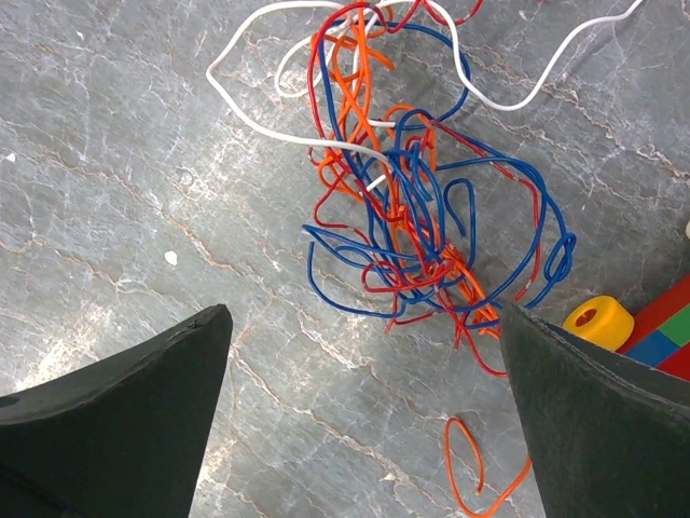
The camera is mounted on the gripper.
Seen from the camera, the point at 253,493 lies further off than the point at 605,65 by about 76 mm.
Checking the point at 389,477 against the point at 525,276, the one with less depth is the point at 525,276.
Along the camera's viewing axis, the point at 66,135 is 238 mm out.
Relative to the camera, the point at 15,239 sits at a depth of 256 mm.
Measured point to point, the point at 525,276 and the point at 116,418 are 173 mm apart.
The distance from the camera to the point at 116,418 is 86 mm.
